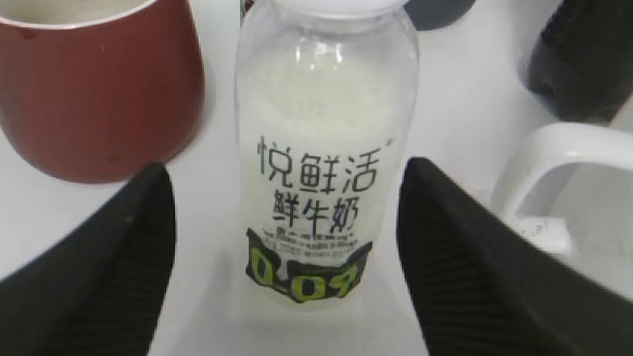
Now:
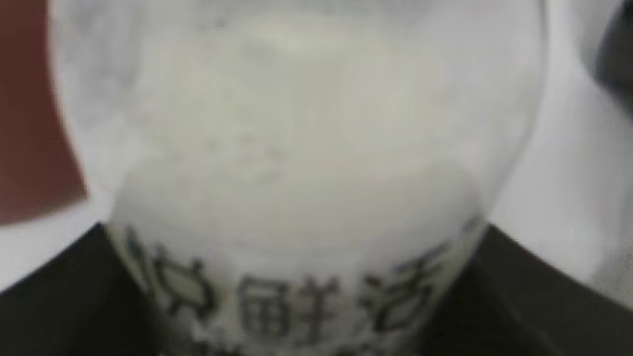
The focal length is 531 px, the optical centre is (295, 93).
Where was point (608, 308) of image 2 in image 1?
on the gripper
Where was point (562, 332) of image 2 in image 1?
on the gripper
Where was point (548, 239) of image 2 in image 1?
[486, 183]
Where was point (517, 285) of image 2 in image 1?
on the gripper
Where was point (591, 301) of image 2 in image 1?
on the gripper
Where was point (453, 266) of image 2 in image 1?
on the gripper
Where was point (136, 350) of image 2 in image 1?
on the gripper
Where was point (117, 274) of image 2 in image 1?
on the gripper
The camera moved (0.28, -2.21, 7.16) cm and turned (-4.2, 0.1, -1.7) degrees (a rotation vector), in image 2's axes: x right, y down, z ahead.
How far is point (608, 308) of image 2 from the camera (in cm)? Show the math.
Match in image 1: it moves with the camera, so can't triangulate
Depth by eye ≈ 6.8 cm
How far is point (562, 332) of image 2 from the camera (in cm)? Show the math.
Match in image 1: it moves with the camera, so can't triangulate
Depth by eye ≈ 6.2 cm
